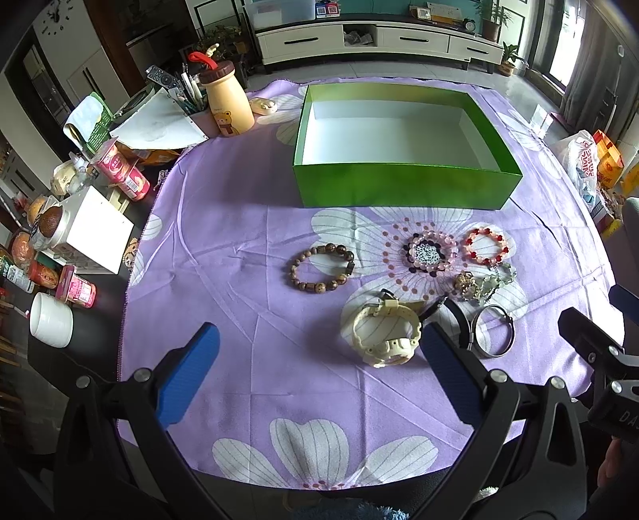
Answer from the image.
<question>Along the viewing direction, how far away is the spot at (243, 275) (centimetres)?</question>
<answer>26.9 centimetres.</answer>
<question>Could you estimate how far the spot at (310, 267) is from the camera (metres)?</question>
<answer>0.266 metres.</answer>
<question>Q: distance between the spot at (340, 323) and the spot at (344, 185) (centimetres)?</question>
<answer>14.5 centimetres.</answer>
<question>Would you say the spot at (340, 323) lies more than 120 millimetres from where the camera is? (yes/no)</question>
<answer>Yes.</answer>
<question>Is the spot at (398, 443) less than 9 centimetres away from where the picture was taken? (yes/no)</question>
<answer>No.</answer>
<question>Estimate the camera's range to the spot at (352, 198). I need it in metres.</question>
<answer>0.282 metres.</answer>
